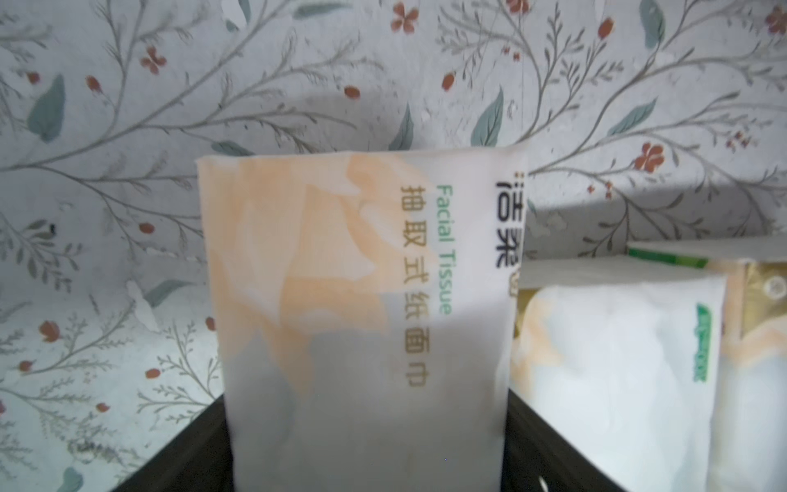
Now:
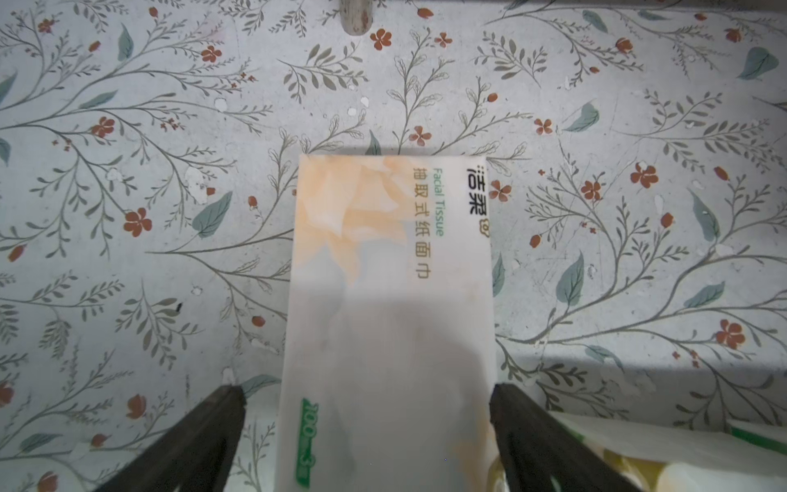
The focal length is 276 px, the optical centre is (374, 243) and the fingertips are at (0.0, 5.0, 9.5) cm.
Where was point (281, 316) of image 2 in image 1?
[171, 218]
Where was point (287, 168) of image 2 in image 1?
[124, 28]
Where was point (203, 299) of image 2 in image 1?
[77, 215]
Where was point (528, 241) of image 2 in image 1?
[440, 83]
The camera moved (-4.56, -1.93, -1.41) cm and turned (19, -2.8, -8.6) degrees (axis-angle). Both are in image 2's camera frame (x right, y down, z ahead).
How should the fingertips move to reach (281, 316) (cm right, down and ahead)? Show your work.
Same point in image 1: (171, 218)
Lens distortion: small
Without the rotation = (171, 218) rotated by (-19, 2.8, 8.6) degrees = (189, 281)
Disparity in x = 189 - 281 = -92 px
Pixels from centre = 189 - 374 = -185 px
Depth = (focal length * move right - pixels from centre * move ahead) / disparity = (276 * (-4.56) - (-185) * (-1.41)) / (-92) = (-1258.56 - 260.85) / (-92) = -1519.41 / (-92) = 16.5 cm
Right of the camera ≈ -5.6 cm
Down from the camera ≈ 4.1 cm
Offset = (right, down, depth) - fingertips = (-5.6, 4.1, 16.5) - (0.0, 5.0, 9.5) = (-5.6, -0.9, 7.0) cm
Between the fingers? no
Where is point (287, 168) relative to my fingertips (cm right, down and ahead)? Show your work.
Same point in image 1: (124, 28)
Lens distortion: small
Without the rotation = (124, 28) rotated by (-19, 2.8, 8.6) degrees = (209, 128)
Disparity in x = 209 - 287 = -78 px
Pixels from centre = 209 - 374 = -165 px
Depth = (focal length * move right - pixels from centre * move ahead) / disparity = (276 * (-4.56) - (-165) * (-1.41)) / (-78) = (-1258.56 - 232.65) / (-78) = -1491.21 / (-78) = 19.1 cm
Right of the camera ≈ -6.0 cm
Down from the camera ≈ -4.9 cm
Offset = (right, down, depth) - fingertips = (-6.0, -4.9, 19.1) - (0.0, 5.0, 9.5) = (-6.0, -9.9, 9.6) cm
Between the fingers? no
